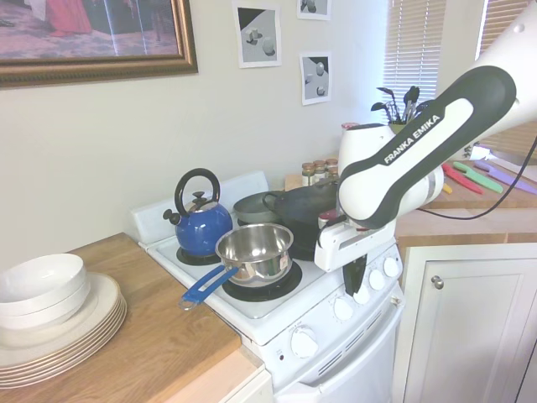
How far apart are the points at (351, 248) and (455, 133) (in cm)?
30.8
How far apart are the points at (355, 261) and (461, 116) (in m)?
0.364
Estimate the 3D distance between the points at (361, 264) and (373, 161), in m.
0.294
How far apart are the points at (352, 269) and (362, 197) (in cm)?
24.9
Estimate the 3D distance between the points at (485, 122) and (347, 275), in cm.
41.0
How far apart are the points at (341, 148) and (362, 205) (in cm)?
15.9
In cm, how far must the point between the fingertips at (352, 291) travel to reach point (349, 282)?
3.2
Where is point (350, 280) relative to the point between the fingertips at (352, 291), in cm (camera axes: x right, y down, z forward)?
-1.1, -2.9, -2.3
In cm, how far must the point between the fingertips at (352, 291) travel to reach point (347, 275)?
4.8
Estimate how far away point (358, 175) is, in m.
0.450
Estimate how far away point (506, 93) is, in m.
0.323
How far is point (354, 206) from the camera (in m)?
0.459
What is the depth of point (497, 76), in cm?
32.6
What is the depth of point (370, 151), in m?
0.540
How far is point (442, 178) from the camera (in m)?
0.499
